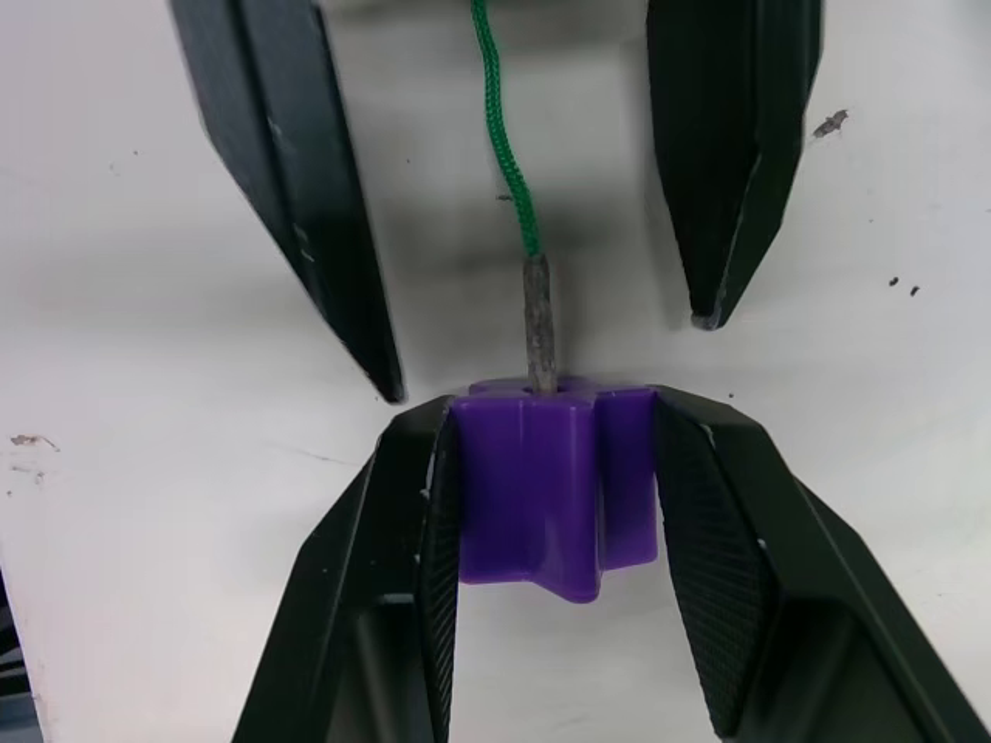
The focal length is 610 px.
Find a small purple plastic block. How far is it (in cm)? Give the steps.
Location: (559, 491)
Edge pixels: (553, 395), (559, 595)
Span in pixels = √((559 − 553)² + (595 − 395)²) = 200 px
Actual span ≈ 2.9 cm
Distance from the camera = focal length × actual span ÷ span in pixels = 610 × 2.9 ÷ 200 = 8.8 cm
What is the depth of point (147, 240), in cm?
10.3
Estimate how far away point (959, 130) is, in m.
0.114
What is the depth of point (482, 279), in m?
0.107
